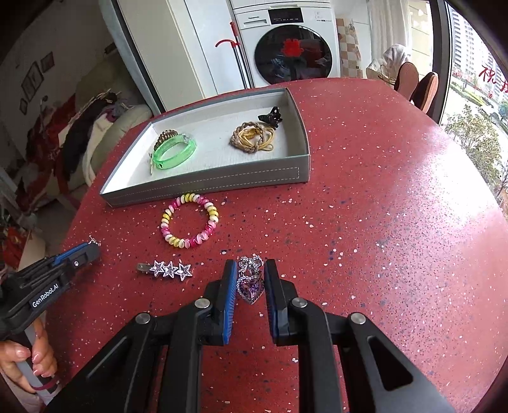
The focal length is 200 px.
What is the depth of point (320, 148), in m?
0.23
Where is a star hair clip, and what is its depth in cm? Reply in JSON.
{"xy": [168, 269], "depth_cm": 16.5}
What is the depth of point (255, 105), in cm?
31.7
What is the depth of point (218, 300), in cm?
7.8
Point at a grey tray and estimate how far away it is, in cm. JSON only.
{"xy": [206, 183], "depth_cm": 20.5}
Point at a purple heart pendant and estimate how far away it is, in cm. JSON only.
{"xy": [251, 287], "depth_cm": 11.5}
